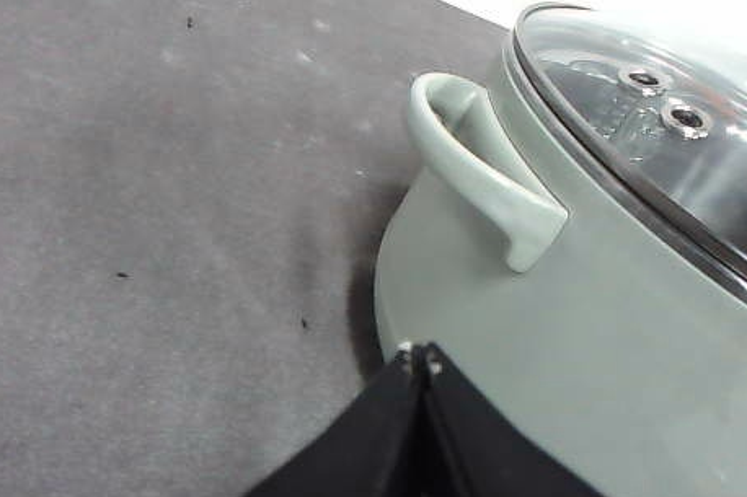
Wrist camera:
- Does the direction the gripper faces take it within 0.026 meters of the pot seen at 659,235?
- no
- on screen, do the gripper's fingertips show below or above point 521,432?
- above
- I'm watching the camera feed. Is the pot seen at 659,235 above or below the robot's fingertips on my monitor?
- above
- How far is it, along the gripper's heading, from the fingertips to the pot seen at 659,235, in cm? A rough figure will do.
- 6 centimeters
